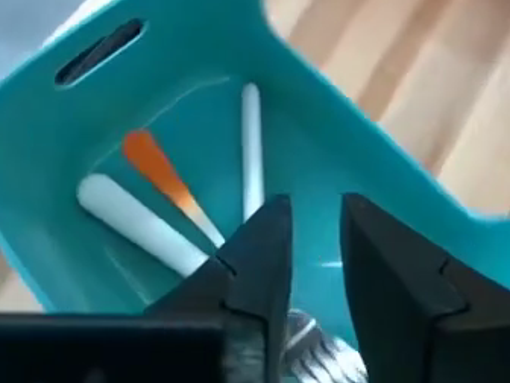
The distance from the camera to the white handle at pixel (107, 198) is 232 mm.
The left/right displacement of the teal bin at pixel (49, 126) relative to the tool tip is 113 mm to the left.
The distance between the lens and the teal bin is 220 mm.
To reach the white handle at pixel (107, 198), the hand has to go left.
